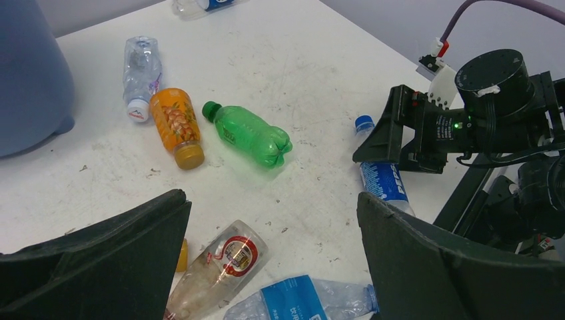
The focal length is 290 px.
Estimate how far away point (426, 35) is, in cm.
65.6
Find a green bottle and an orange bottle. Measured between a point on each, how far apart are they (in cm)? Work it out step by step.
Green bottle: pixel (244, 130), depth ~ 42.1 cm
Orange bottle: pixel (171, 105), depth ~ 40.9 cm
Offset across the image ~ 10.8 cm
Depth offset = 42.1 - 40.9 = 1.2 cm
Straight-line distance = sqrt(offset across the image**2 + depth offset**2) = sqrt(10.8**2 + 1.2**2) = 10.9 cm
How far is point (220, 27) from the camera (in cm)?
61.4
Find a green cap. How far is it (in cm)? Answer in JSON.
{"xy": [210, 108], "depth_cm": 46.2}
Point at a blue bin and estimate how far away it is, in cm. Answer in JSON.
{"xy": [36, 78], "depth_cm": 34.4}
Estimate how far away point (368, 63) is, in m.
0.629
